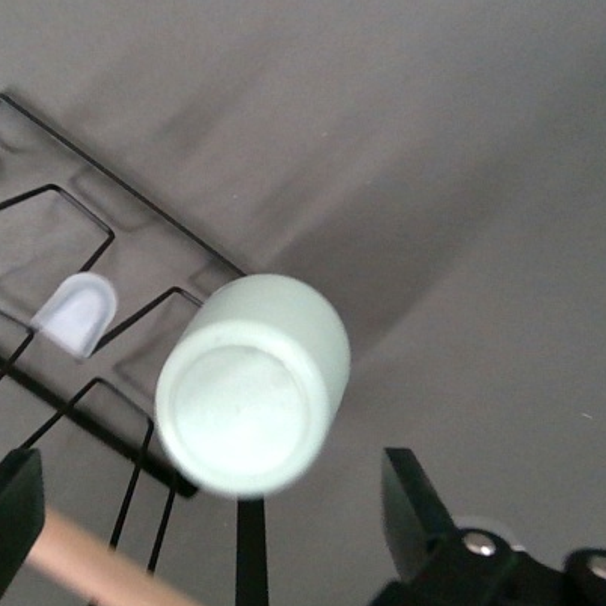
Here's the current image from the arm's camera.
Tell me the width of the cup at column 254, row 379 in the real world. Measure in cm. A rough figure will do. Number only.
6
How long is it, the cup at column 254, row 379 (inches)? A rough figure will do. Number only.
3
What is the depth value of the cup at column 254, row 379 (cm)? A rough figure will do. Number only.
19
